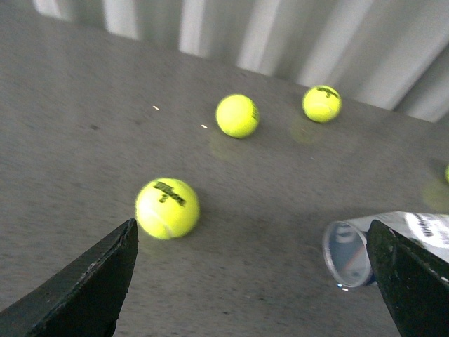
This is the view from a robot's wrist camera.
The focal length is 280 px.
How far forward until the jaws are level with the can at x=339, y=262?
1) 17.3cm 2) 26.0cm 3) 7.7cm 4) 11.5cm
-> 1
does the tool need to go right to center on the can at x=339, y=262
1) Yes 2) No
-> 1
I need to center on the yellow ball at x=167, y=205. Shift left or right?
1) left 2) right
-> 1
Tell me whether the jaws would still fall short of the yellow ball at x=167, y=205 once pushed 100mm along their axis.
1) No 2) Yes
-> 2
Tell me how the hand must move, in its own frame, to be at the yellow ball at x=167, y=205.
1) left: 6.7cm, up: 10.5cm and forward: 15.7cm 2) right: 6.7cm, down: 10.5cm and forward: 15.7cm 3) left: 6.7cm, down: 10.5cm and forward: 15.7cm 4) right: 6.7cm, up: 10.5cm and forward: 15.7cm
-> 3
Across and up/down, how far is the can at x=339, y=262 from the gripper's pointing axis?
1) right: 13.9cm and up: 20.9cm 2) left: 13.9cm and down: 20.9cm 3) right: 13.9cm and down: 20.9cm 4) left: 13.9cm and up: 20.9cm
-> 3
